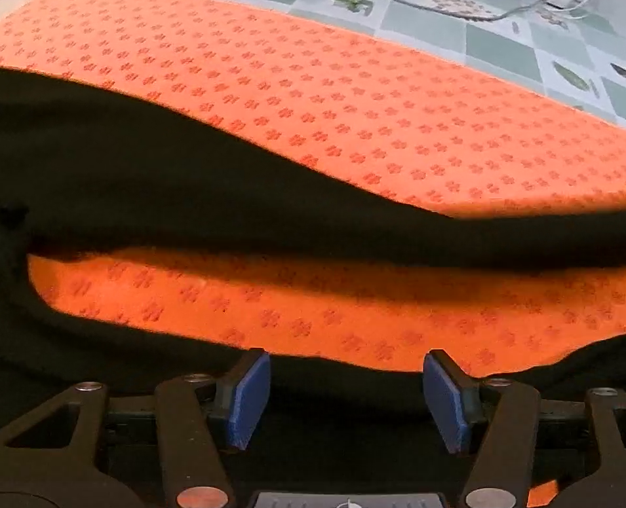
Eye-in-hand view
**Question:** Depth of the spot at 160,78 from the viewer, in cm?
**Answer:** 37.4 cm

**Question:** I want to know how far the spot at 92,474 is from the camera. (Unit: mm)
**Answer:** 65 mm

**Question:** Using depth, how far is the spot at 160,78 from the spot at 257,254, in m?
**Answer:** 0.196 m

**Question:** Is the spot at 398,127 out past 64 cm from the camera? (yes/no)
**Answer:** No

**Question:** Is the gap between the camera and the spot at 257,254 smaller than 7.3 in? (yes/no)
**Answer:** No

